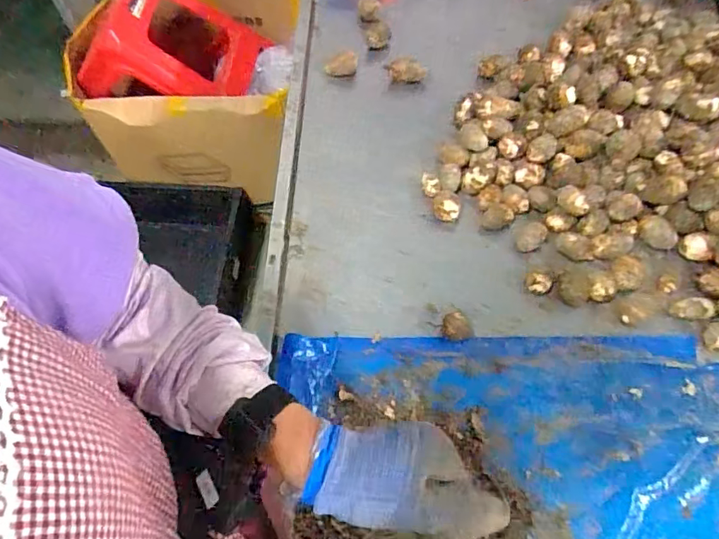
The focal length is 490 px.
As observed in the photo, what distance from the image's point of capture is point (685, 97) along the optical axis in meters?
0.710

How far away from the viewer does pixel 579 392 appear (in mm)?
593

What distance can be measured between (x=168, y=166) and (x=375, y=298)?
3.673ft

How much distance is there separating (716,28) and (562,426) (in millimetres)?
712

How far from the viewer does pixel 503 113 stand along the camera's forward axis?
28.82 inches

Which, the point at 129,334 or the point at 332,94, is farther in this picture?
the point at 332,94

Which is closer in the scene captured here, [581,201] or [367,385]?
[367,385]

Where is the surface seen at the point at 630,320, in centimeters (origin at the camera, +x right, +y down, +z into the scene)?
(33.2, 6.3, 62.8)

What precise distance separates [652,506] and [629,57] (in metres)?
0.590

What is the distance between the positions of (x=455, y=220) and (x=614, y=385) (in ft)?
0.923

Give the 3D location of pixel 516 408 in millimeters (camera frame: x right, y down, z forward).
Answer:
(181, 161, 581)

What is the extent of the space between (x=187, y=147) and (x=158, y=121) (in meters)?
0.108

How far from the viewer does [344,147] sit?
82.0 centimetres

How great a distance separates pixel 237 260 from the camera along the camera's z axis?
5.879 feet

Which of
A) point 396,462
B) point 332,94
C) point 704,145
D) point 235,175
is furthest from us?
point 235,175

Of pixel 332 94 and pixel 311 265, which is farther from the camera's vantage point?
pixel 332 94

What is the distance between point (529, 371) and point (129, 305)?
46.1cm

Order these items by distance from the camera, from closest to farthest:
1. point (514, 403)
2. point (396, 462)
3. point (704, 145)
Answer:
point (396, 462) → point (514, 403) → point (704, 145)

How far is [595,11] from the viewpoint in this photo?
87.4cm

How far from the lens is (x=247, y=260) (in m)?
1.804

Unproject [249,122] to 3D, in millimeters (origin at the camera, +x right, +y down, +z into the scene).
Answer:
(-314, -417, 1377)

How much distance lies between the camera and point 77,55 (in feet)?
5.090

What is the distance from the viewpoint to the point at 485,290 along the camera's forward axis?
0.652m
